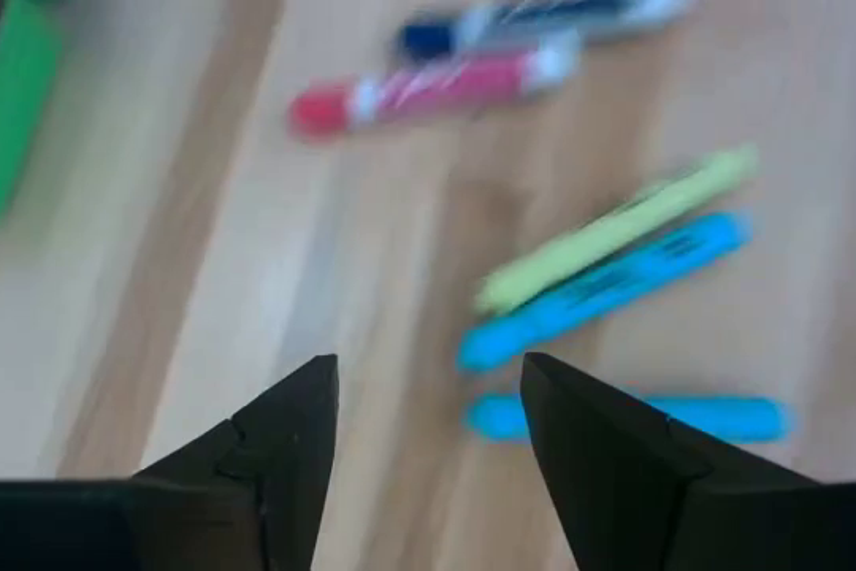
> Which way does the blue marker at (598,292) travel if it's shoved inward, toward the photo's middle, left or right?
Left
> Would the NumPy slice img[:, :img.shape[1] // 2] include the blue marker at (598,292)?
No
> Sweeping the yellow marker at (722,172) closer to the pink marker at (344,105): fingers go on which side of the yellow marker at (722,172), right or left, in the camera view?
Right
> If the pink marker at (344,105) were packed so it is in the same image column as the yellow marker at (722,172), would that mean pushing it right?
Yes
